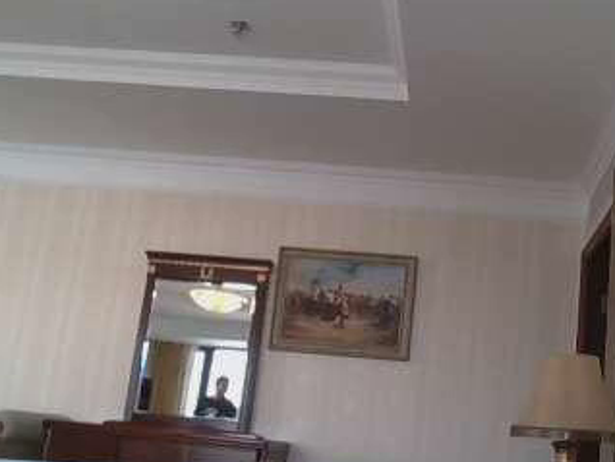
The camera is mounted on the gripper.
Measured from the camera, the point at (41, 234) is 4.75 metres away.
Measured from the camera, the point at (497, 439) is 3.92 metres away.
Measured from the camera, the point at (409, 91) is 3.48 metres away.
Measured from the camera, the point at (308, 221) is 4.48 metres away.
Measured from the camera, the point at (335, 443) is 4.09 metres away.
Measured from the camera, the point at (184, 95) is 3.86 metres away.
